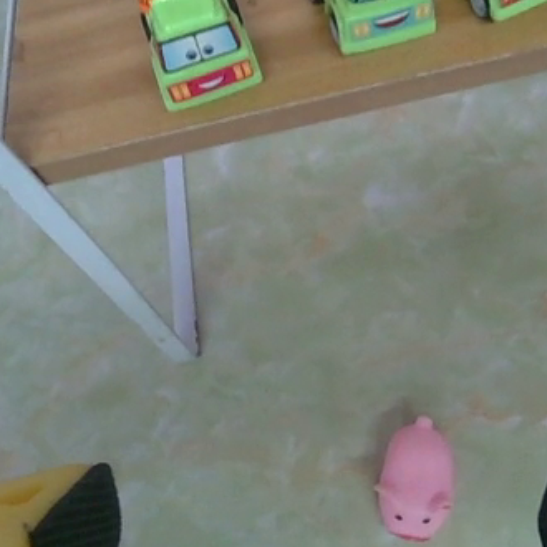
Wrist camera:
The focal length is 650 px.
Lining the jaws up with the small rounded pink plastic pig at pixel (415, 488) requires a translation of 34 mm right and 142 mm down.
